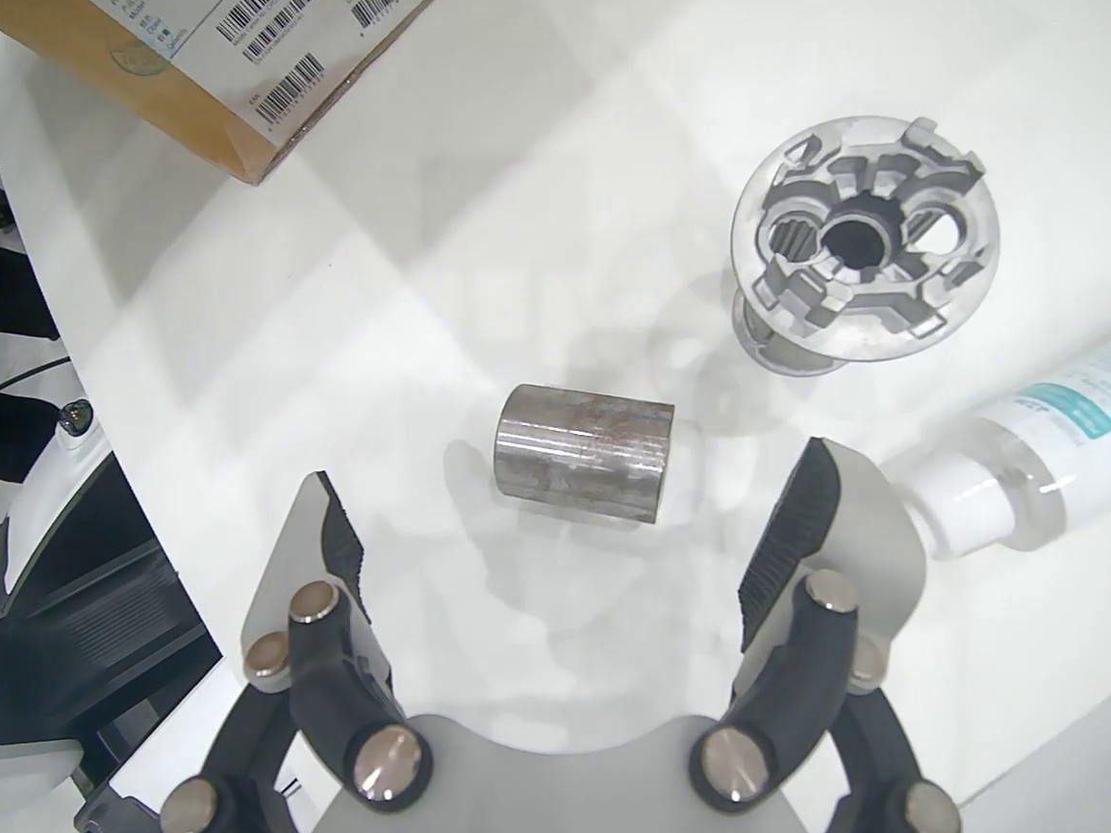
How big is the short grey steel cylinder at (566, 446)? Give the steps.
Physical span: about 5.0 cm
Edges: (497, 434), (666, 465)
Span in pixels = sqrt((666 - 497)^2 + (465 - 434)^2) = 172 px
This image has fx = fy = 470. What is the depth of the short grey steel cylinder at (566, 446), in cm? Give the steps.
Depth = focal length * physical span / span in pixels = 470 * 5.0 / 172 = 13.7 cm
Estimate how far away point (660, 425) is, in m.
0.129
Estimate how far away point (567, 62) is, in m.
0.178
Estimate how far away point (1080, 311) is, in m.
0.139
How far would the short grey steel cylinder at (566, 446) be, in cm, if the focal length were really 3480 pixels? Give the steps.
Depth = focal length * physical span / span in pixels = 3480 * 5.0 / 172 = 101.2 cm
